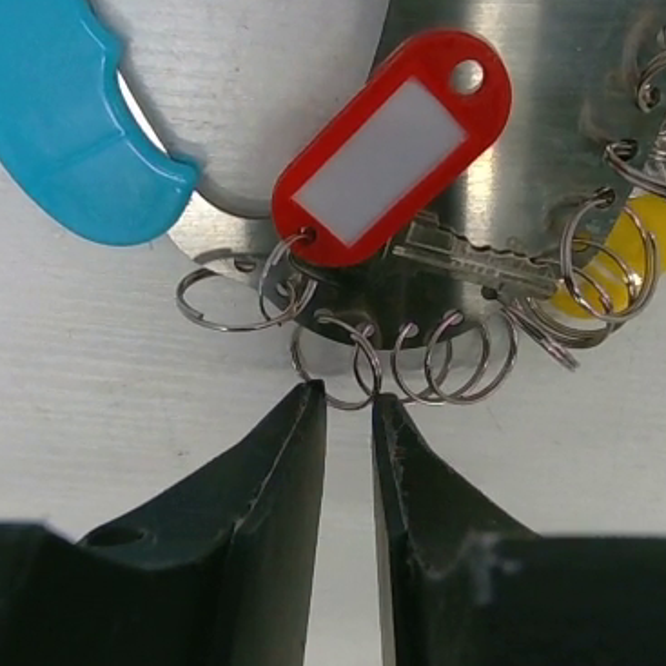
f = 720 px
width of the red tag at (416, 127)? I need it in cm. 2.1cm
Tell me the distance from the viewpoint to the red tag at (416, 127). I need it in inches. 4.6in
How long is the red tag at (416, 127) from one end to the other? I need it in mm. 46mm
